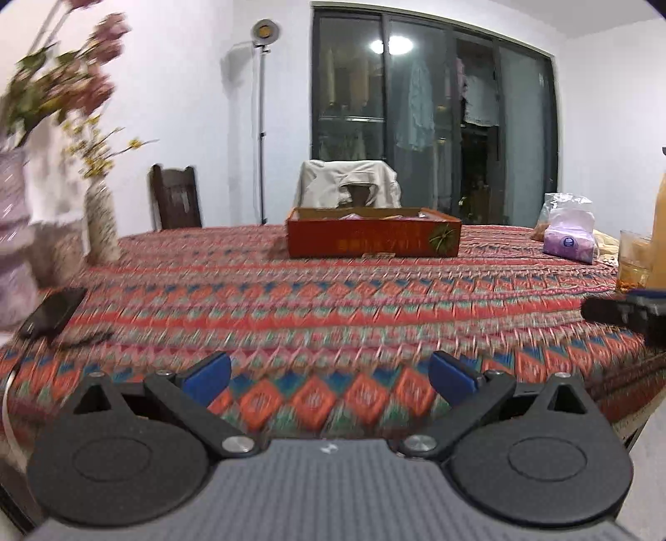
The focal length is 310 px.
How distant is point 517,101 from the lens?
6.854 ft

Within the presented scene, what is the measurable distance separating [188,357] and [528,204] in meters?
2.98

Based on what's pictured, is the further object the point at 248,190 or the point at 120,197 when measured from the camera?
the point at 248,190

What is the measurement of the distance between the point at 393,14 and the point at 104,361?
108.93 inches

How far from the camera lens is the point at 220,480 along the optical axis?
0.05 meters

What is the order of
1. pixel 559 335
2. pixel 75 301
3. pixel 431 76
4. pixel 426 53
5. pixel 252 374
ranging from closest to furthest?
pixel 252 374 → pixel 559 335 → pixel 75 301 → pixel 426 53 → pixel 431 76

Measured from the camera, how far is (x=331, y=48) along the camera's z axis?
1986 millimetres

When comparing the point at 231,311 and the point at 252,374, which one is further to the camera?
the point at 231,311

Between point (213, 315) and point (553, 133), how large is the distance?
3.20 meters

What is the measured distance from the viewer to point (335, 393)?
0.680 ft

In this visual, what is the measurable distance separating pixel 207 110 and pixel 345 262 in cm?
151.4

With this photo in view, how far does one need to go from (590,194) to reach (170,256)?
3.18 metres

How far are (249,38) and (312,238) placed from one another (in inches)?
82.95

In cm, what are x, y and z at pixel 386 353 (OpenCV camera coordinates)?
(4.7, 6.4, 25.6)

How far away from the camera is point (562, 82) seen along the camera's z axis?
1.91m

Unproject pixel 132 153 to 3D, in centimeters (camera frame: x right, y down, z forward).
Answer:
(-63.5, -39.9, 79.7)

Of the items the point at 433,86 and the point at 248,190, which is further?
the point at 433,86

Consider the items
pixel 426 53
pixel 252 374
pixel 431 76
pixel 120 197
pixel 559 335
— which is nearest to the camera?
pixel 252 374

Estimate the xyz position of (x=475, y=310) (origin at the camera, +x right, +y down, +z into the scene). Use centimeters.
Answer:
(16.8, 3.8, 33.3)

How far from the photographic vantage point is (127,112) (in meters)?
0.72

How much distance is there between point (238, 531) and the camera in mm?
35

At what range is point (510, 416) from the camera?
0.261ft

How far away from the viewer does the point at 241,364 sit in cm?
23.8
